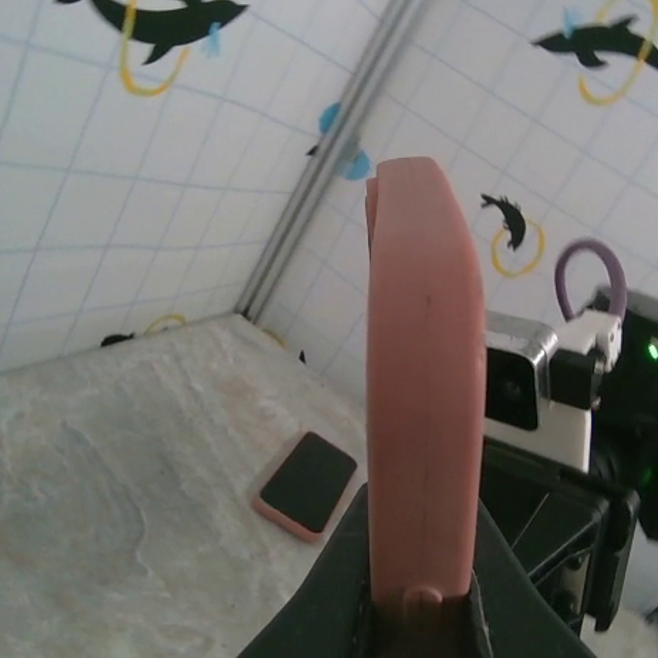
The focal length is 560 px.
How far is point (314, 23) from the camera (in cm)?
60.6
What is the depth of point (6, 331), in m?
0.492
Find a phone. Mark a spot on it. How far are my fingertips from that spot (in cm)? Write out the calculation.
Where the fingertips would meet: at (415, 511), depth: about 9.6 cm
Phone: at (300, 498), depth: about 53.9 cm
Ahead = object depth - fingertip depth = 53.9 - 9.6 = 44.3 cm
Right of the fingertips: about -10.5 cm
Down from the fingertips: about 14.0 cm
Total distance = sqrt(ahead^2 + right^2 + down^2) = sqrt(44.3^2 + (-10.5)^2 + 14.0^2) = 47.6 cm
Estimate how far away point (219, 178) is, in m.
0.629
